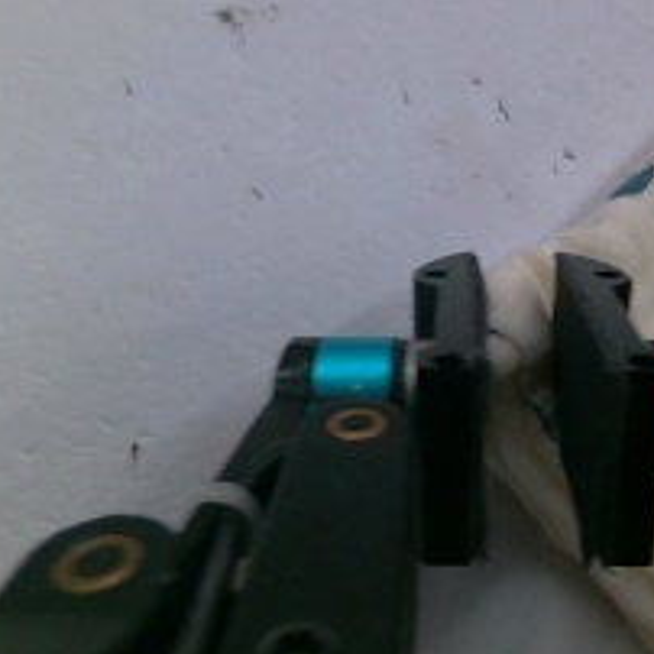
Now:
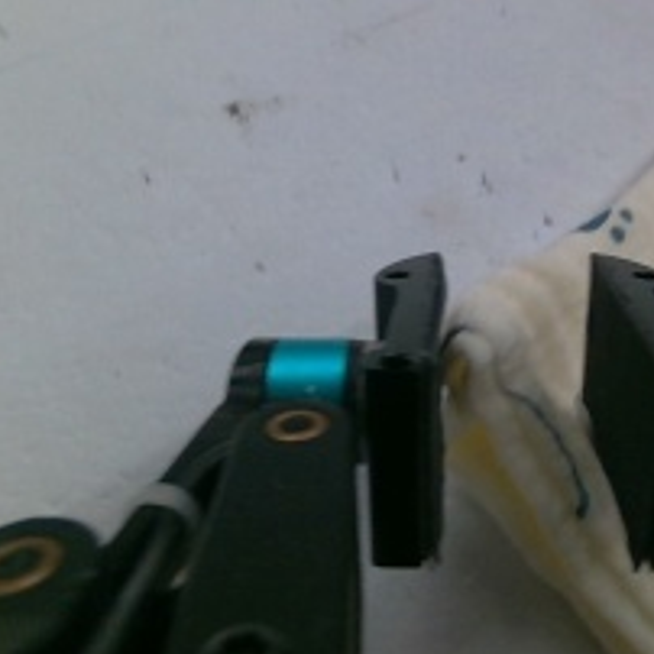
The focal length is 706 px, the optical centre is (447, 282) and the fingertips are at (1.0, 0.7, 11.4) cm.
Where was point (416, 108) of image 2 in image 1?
[427, 24]
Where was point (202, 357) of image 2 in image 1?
[195, 292]
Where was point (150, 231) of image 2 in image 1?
[134, 149]
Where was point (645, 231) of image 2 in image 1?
out of view
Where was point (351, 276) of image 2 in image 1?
[358, 208]
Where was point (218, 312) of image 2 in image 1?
[212, 243]
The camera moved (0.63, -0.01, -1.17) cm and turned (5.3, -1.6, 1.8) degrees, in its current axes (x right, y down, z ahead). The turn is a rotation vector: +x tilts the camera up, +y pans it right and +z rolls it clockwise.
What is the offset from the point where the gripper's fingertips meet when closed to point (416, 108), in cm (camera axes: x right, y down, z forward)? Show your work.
Match in image 1: (427, 24)
Lens distortion: small
Corrected for the turn = (427, 24) rotated by (-5.3, 1.6, -1.8) degrees = (440, 96)
Parallax in x = 440 - 416 = 24 px
Pixels from centre = 440 - 447 = -7 px
Depth = (focal length * move right - pixels from centre * move ahead) / parallax = (706 * 0.63 - (-7) * (-1.17)) / 24 = (444.78 - 8.19) / 24 = 436.59 / 24 = 18.2 cm
Right of the camera = (x - centre x) * depth / focal length = (416 - 447) * 18.2 / 706 = -0.8 cm
Down from the camera = (y - centre y) * depth / focal length = (108 - 282) * 18.2 / 706 = -4.5 cm
Offset = (right, down, depth) - fingertips = (-0.8, -4.5, 18.2) - (1.0, 0.7, 11.4) = (-1.8, -5.2, 6.8) cm
Is that point where the fingertips would close? no
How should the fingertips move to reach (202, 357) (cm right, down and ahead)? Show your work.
Match in image 1: (195, 292)
Lens distortion: small
Corrected for the turn = (195, 292) rotated by (-5.3, 1.6, -1.8) degrees = (217, 365)
Parallax in x = 217 - 202 = 15 px
Pixels from centre = 217 - 447 = -230 px
Depth = (focal length * move right - pixels from centre * move ahead) / parallax = (706 * 0.63 - (-230) * (-1.17)) / 15 = (444.78 - 269.1) / 15 = 175.68 / 15 = 11.7 cm
Right of the camera = (x - centre x) * depth / focal length = (202 - 447) * 11.7 / 706 = -4.1 cm
Down from the camera = (y - centre y) * depth / focal length = (357 - 282) * 11.7 / 706 = 1.2 cm
Offset = (right, down, depth) - fingertips = (-4.1, 1.2, 11.7) - (1.0, 0.7, 11.4) = (-5.1, 0.5, 0.3) cm
Is that point where the fingertips would close? no
